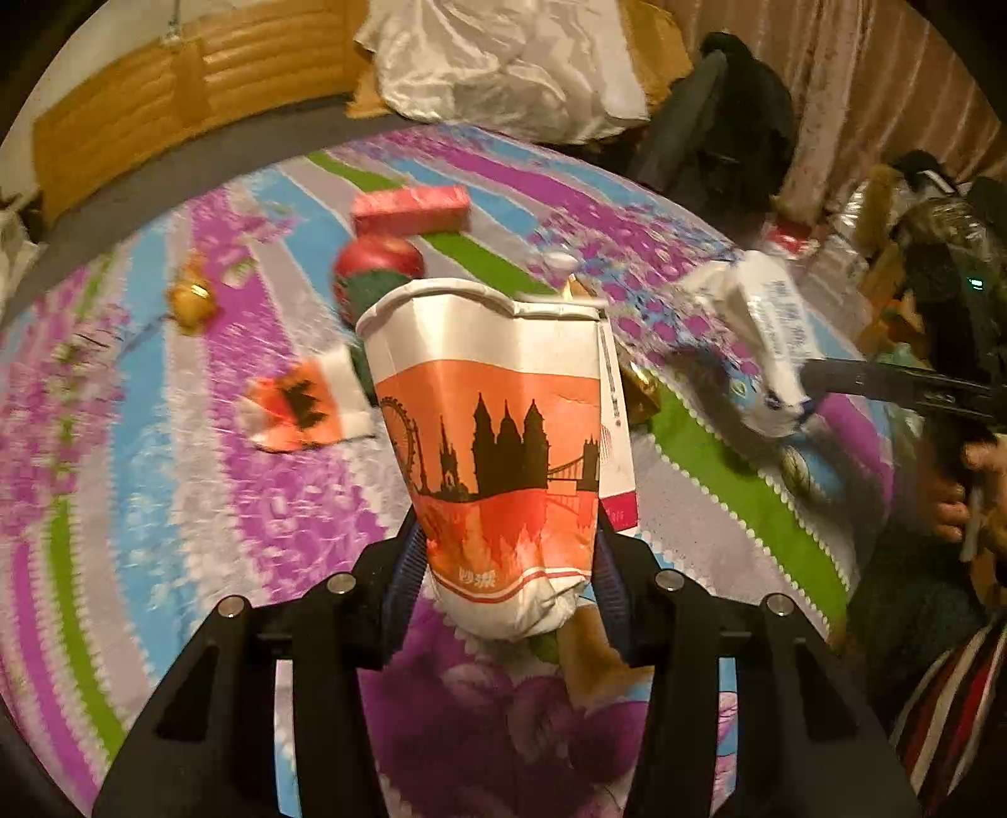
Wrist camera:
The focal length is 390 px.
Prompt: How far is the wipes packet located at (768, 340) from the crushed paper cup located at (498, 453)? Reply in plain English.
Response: Approximately 19 cm.

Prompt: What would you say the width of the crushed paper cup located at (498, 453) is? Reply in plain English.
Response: My estimate is 5 cm.

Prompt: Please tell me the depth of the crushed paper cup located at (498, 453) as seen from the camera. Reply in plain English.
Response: That's 9 cm.

